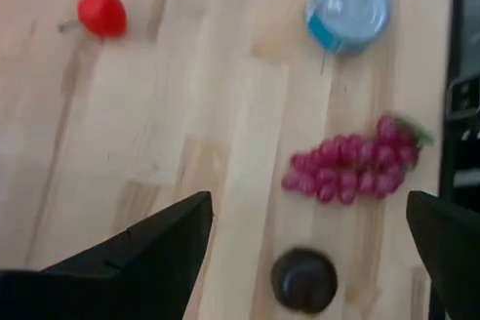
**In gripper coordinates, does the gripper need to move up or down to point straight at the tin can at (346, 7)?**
up

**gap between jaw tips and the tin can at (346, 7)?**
266 millimeters

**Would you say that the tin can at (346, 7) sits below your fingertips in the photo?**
no

